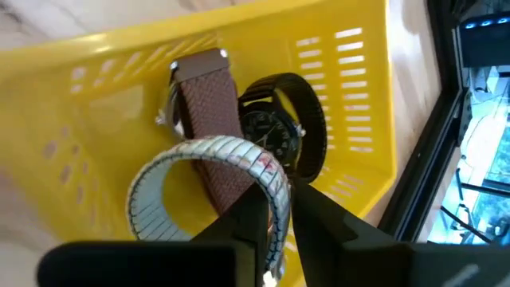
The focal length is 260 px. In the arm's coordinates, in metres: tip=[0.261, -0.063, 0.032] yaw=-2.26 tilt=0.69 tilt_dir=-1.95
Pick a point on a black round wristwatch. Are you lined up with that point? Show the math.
Black round wristwatch: at (291, 139)
Going straight down, the gripper lands at: (224, 167)
Offset right in the picture ≈ 0.022 m
Offset up in the picture ≈ 0.018 m
Picture right, in the arm's axes = (cos(yaw), sin(yaw)) = (cos(-2.26), sin(-2.26)) = (-0.636, -0.772)
Picture up, in the arm's axes = (-sin(yaw), cos(yaw)) = (0.772, -0.636)
Move = offset right × picture right + offset up × picture up = 0.022 × (-0.636, -0.772) + 0.018 × (0.772, -0.636) = (0.000, -0.028) m
Target = tip + move = (0.261, -0.063) + (0.000, -0.028) = (0.261, -0.091) m
Distance to move = √(0.000² + (-0.028)²) = 0.028 m
Lined up (within 0.02 m)? 0.028 ≥ 0.02, so no
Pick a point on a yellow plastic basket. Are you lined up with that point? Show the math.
Yellow plastic basket: at (84, 88)
Going straight down, the gripper lands at: (224, 167)
Offset right in the picture ≈ -0.063 m
Offset up in the picture ≈ 0.042 m
Picture right, in the arm's axes = (cos(yaw), sin(yaw)) = (cos(-2.26), sin(-2.26)) = (-0.636, -0.772)
Picture up, in the arm's axes = (-sin(yaw), cos(yaw)) = (0.772, -0.636)
Move = offset right × picture right + offset up × picture up = -0.063 × (-0.636, -0.772) + 0.042 × (0.772, -0.636) = (0.072, 0.022) m
Target = tip + move = (0.261, -0.063) + (0.072, 0.022) = (0.333, -0.041) m
Distance to move = √(0.072² + 0.022²) = 0.075 m
Lined up (within 0.02 m)? 0.075 ≥ 0.02, so no
